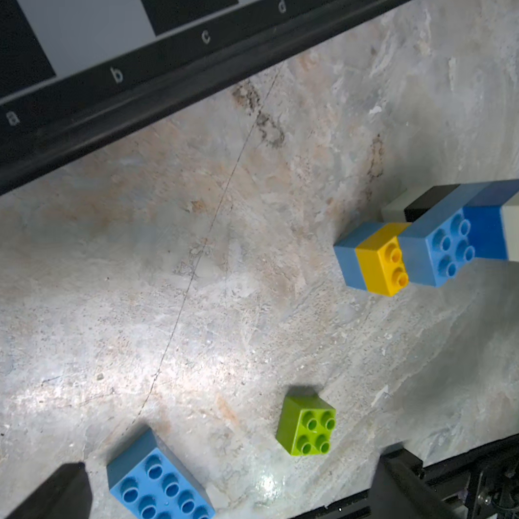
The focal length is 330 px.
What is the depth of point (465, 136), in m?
0.262
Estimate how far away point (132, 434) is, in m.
0.191
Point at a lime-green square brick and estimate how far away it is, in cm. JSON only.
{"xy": [308, 416], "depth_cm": 21.6}
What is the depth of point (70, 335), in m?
0.168
